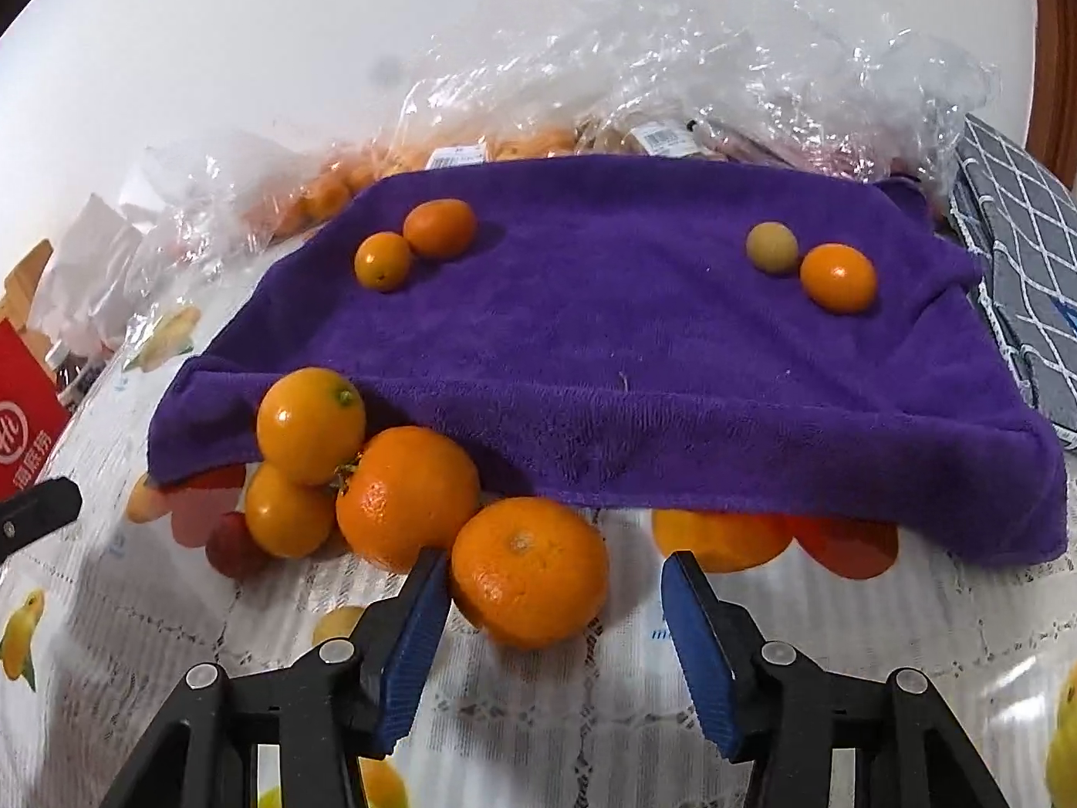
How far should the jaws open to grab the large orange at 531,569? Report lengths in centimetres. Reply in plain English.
Side to side, the width of the large orange at 531,569 is about 3.7 cm.
